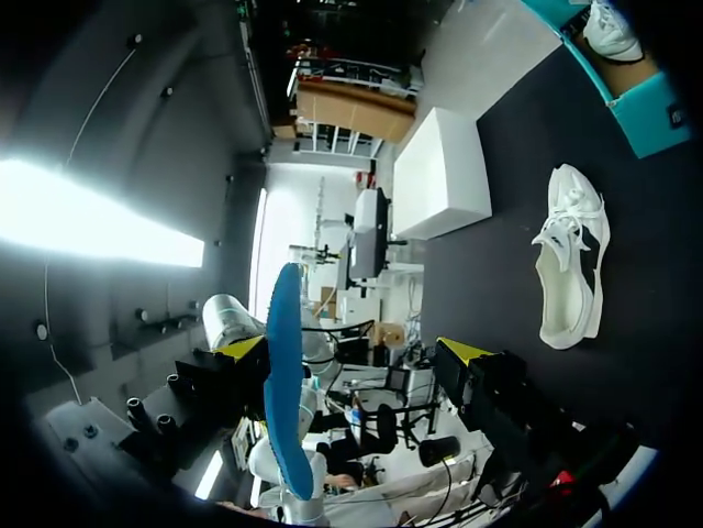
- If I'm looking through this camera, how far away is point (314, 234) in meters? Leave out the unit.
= 4.19
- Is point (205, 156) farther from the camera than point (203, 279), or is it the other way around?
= point (203, 279)
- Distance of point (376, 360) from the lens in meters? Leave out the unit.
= 2.49
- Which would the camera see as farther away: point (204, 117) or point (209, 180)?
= point (209, 180)
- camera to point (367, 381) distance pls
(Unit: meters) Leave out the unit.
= 2.10
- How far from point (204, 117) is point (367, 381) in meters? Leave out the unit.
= 4.30
